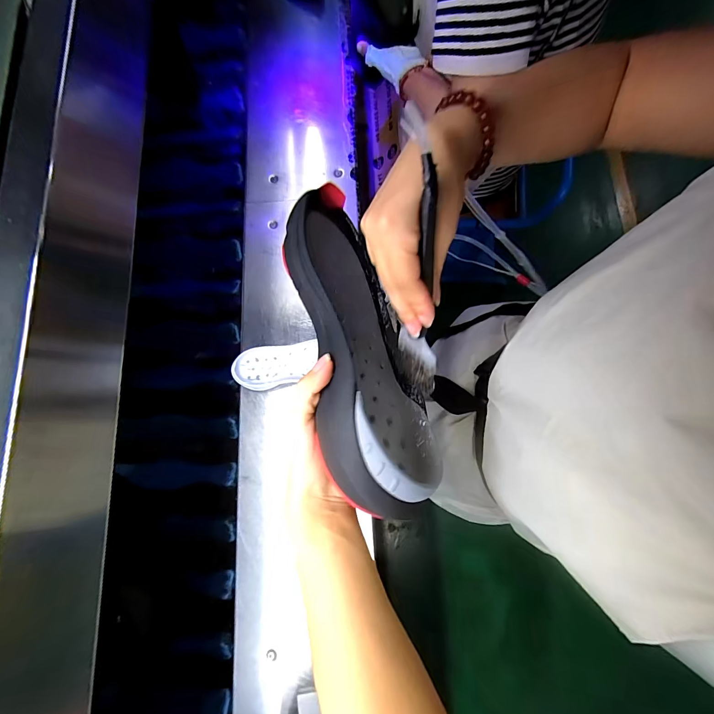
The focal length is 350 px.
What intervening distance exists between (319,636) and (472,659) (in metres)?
1.313

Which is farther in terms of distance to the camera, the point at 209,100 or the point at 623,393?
the point at 209,100

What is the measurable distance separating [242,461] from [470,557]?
1.069 meters

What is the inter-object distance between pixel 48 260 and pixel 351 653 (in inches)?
23.13

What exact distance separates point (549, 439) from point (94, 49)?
2.851 feet

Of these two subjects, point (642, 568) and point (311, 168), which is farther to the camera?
point (311, 168)

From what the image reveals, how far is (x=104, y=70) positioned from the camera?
60.1 cm

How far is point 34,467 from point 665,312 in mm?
743

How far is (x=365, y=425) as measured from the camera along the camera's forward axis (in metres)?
0.221

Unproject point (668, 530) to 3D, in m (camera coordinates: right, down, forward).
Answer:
(0.131, 0.073, 0.147)

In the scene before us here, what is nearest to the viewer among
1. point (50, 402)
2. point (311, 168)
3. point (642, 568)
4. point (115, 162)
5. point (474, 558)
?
point (642, 568)

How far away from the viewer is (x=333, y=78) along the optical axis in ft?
2.488

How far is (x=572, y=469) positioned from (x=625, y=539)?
0.128 ft

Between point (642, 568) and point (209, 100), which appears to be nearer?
point (642, 568)

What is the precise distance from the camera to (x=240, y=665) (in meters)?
0.552

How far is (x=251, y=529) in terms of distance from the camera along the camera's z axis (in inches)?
23.61

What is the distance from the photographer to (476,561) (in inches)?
49.81

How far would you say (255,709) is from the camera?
1.771 ft

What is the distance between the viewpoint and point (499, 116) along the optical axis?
0.234 m

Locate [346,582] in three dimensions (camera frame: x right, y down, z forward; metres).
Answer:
(-0.007, 0.149, 0.230)

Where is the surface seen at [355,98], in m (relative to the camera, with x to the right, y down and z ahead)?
(-0.003, -0.557, 0.754)

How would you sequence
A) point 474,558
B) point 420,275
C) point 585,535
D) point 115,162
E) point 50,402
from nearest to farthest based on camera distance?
point 585,535
point 420,275
point 50,402
point 115,162
point 474,558

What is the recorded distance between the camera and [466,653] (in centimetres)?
117.7
